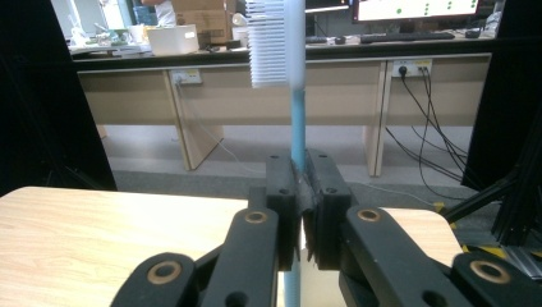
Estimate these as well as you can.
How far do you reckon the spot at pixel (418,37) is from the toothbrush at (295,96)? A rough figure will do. 139 centimeters
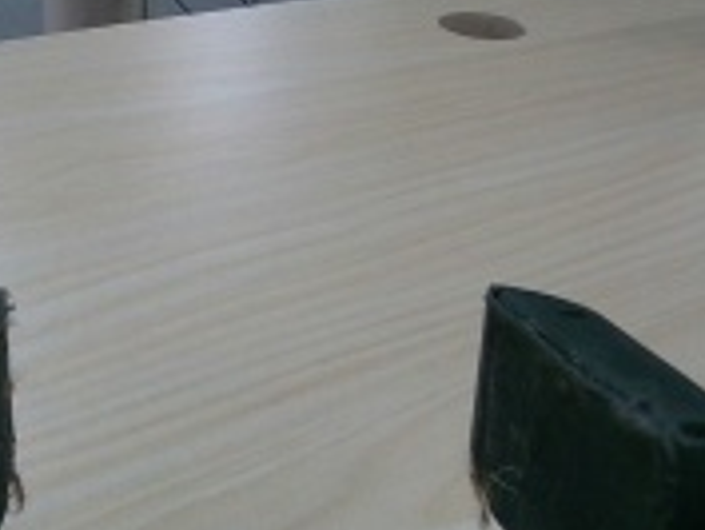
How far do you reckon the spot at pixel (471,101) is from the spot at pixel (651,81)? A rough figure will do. 11 centimeters
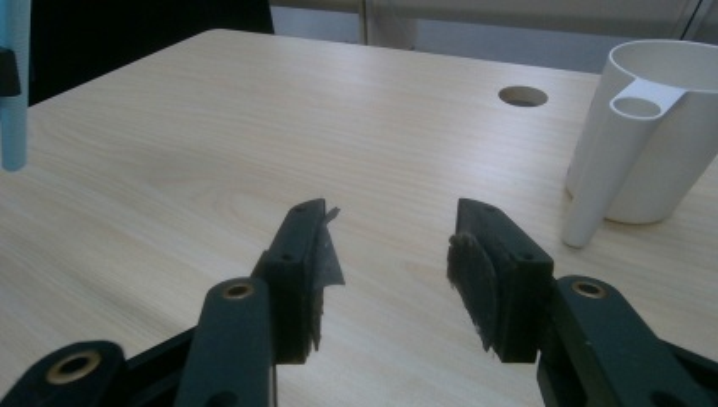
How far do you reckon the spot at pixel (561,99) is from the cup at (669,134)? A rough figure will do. 20 centimeters
